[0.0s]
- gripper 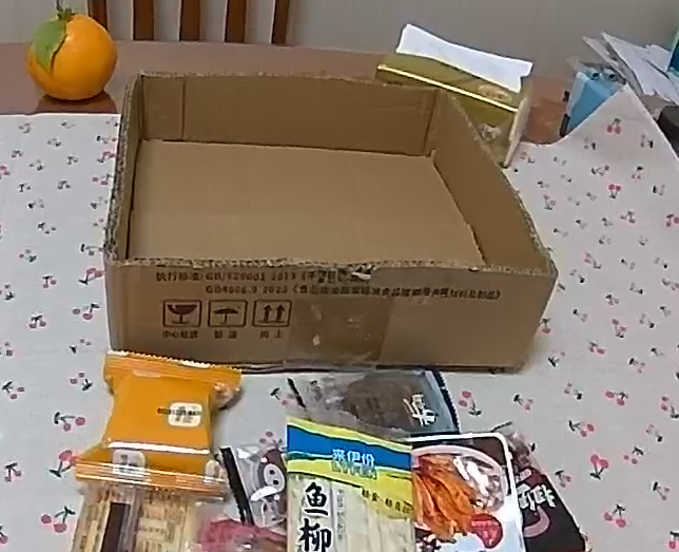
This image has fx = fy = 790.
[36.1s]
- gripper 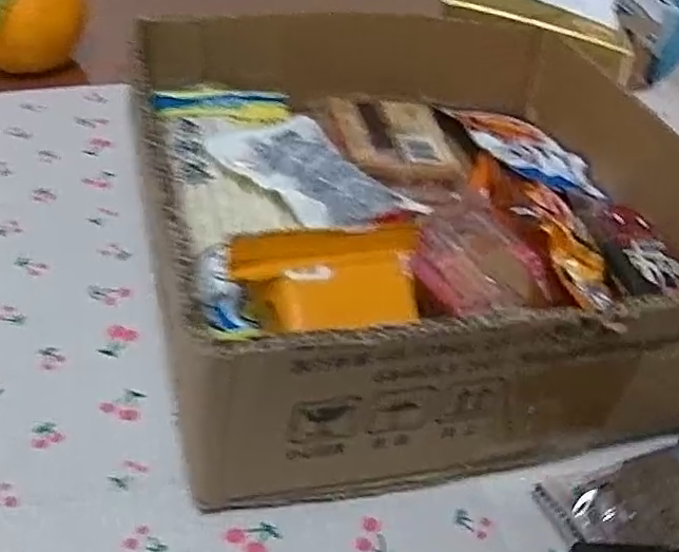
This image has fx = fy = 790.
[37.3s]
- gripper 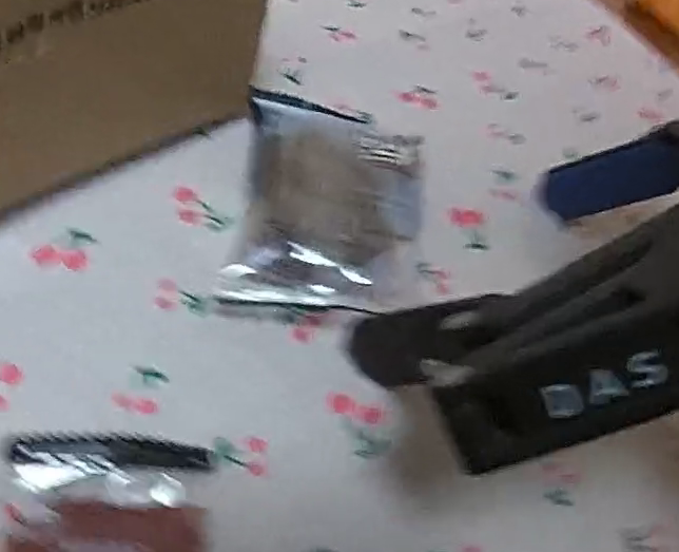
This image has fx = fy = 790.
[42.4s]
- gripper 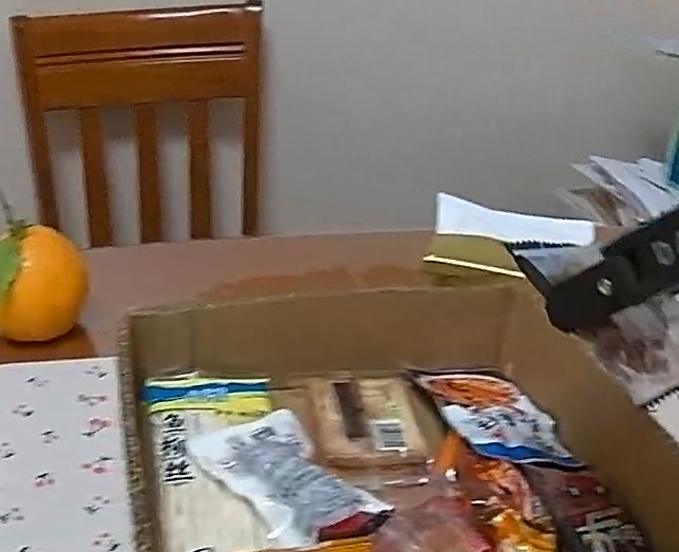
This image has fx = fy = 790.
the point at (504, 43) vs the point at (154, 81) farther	point at (504, 43)
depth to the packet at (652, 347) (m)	0.25
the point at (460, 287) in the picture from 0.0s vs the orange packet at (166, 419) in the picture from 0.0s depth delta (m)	0.06
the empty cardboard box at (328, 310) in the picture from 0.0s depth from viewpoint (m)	0.42
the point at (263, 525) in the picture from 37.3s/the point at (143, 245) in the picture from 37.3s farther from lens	point at (143, 245) in the picture from 37.3s
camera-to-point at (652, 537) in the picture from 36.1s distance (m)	0.25
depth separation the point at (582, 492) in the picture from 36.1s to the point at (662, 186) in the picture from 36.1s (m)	0.10
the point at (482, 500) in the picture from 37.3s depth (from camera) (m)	0.19
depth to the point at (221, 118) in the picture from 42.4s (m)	1.24
